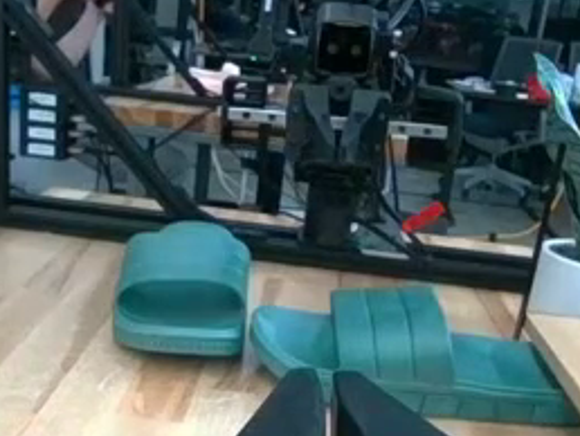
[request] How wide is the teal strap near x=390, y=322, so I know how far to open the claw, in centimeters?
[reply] About 7.5 centimeters
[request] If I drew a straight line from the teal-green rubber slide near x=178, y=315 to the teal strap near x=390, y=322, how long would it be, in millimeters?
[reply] About 153 millimeters
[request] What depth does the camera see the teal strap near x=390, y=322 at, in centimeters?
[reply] About 49.8 centimeters
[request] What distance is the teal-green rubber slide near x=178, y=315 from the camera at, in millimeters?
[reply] About 537 millimeters
